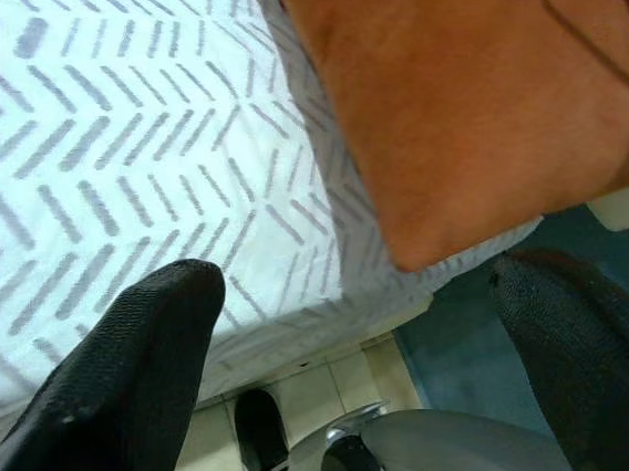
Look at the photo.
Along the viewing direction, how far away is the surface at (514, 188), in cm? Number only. 25.2
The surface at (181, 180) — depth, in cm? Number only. 25.2
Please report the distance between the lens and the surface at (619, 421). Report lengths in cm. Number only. 6.2
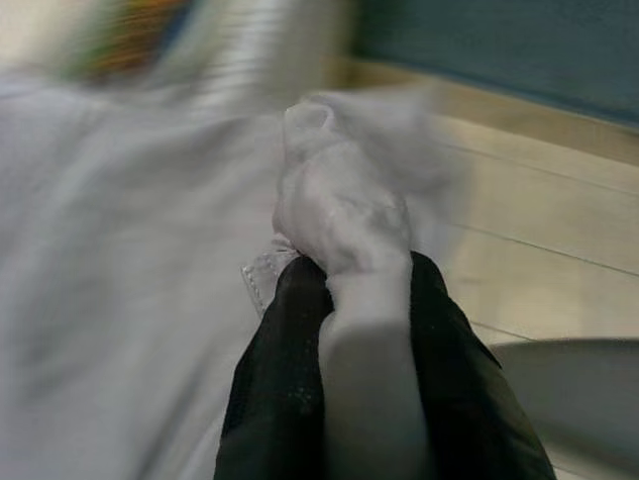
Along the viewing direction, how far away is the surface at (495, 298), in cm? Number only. 80.5
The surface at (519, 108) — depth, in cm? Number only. 89.5
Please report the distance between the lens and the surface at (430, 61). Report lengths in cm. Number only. 86.9
